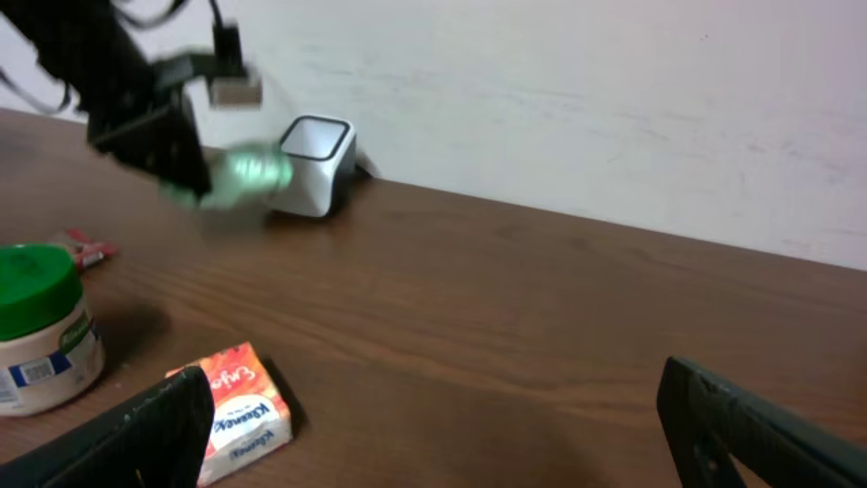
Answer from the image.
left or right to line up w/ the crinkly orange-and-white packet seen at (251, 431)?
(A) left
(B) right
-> A
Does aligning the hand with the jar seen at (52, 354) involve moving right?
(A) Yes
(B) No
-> B
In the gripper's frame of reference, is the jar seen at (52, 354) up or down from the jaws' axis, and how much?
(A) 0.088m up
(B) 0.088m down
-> B
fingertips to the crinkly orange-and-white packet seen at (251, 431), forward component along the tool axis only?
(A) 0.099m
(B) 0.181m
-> A
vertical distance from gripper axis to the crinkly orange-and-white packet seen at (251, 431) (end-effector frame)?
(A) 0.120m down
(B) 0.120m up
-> A
